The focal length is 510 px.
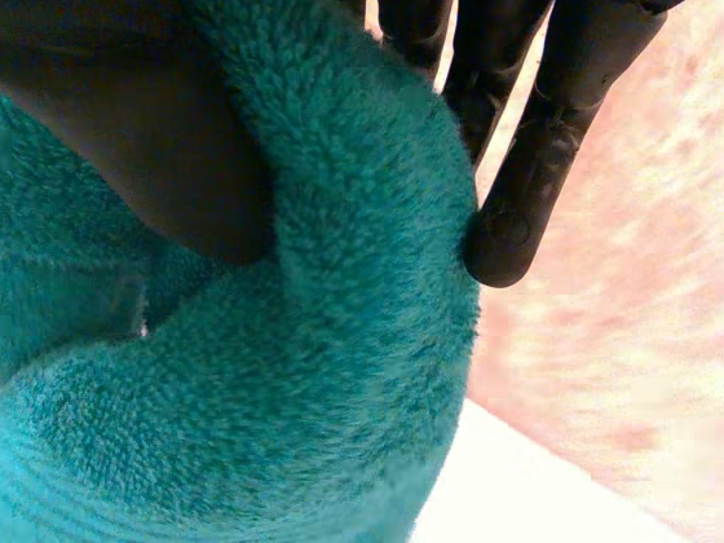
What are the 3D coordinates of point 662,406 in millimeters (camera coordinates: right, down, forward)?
(305, 138, 529)

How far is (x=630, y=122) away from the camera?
21.08 inches

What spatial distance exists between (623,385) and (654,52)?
34.3 centimetres

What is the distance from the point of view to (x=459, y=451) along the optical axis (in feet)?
1.660

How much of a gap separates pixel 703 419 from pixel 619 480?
0.348 feet

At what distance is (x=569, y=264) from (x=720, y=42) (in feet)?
0.819

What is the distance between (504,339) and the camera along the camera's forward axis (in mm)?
611

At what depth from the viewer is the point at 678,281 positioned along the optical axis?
0.519 metres

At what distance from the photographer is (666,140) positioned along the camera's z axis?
51.9 cm

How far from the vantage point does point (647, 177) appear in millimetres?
530

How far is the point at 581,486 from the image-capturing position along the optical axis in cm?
54.5

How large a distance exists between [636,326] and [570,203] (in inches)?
5.74

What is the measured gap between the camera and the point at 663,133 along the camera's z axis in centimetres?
52.0

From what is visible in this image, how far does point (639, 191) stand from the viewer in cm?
53.3

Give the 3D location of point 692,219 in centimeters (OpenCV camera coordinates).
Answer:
(32.3, -5.1, 51.1)

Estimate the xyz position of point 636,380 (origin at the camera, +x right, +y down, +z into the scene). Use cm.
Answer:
(28.5, 11.4, 54.1)

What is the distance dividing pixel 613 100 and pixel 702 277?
0.658 ft

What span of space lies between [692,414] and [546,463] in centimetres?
15.1
